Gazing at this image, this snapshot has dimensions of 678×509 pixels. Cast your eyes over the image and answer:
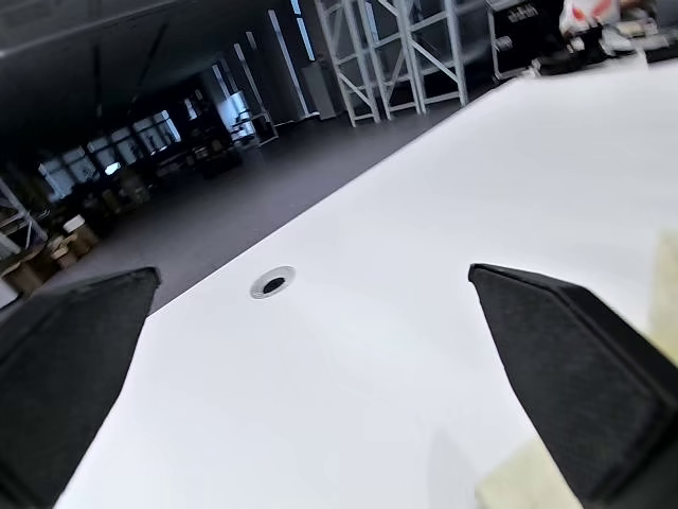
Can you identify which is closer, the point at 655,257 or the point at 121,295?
the point at 121,295

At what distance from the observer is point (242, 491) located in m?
0.202

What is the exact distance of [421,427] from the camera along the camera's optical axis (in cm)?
18.7

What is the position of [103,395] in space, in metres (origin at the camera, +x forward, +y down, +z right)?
(0.072, 0.029, -0.053)

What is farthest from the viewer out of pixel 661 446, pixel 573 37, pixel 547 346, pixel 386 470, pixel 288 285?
pixel 573 37

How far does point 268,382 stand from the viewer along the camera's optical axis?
278mm

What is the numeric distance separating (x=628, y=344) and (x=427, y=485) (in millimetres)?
146

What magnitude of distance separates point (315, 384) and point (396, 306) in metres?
0.099

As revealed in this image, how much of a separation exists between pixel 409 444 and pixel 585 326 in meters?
0.154

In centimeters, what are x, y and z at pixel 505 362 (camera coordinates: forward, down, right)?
(8.2, 2.4, 4.3)

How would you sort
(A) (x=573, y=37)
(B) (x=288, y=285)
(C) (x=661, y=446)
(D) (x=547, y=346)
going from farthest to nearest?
(A) (x=573, y=37)
(B) (x=288, y=285)
(D) (x=547, y=346)
(C) (x=661, y=446)

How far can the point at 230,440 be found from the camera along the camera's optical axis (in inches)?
9.50

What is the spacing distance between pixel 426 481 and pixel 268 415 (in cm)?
12.8

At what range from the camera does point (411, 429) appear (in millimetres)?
188

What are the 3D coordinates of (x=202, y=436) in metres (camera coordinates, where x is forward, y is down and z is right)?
(0.258, 0.135, -0.107)

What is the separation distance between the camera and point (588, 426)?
0.056 metres

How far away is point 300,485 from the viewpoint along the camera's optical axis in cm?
19.0

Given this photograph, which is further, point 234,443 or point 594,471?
point 234,443

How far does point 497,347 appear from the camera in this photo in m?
0.087

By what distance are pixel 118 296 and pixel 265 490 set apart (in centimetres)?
17.4

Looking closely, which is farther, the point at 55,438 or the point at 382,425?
the point at 382,425

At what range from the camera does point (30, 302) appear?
0.061 m
